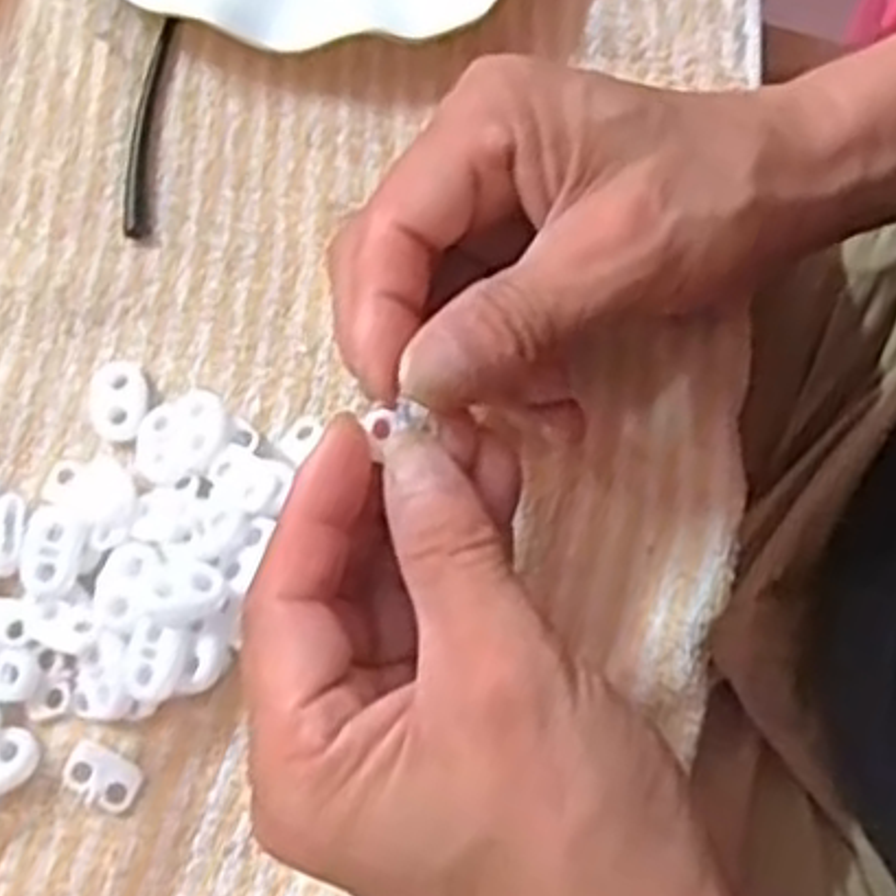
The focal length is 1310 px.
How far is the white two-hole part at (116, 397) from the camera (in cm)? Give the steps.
Edges: (120, 360), (120, 444)
True span ≈ 2.3 cm
Span in the image = 444 - 360 = 84 px
Depth = focal length × true span / span in the image = 1310 × 2.3 / 84 = 35.9 cm
